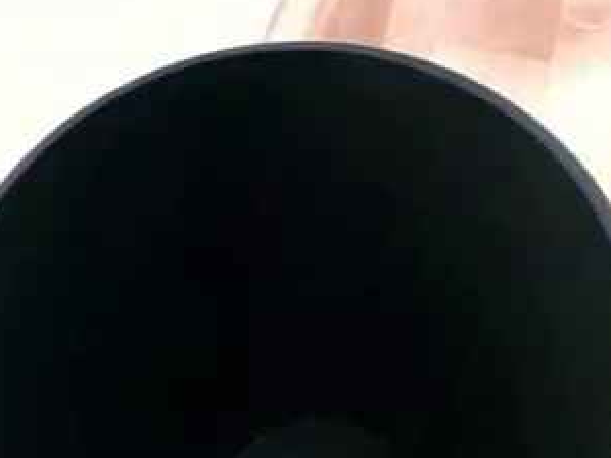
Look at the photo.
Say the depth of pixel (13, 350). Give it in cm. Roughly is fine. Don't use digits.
eight centimetres
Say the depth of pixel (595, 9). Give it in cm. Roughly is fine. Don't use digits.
thirty-one centimetres
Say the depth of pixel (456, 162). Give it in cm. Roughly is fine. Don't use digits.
ten centimetres
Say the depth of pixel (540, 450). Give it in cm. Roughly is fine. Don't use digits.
nine centimetres
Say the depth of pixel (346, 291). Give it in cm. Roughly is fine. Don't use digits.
thirteen centimetres
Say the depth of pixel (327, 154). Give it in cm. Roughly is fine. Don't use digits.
ten centimetres
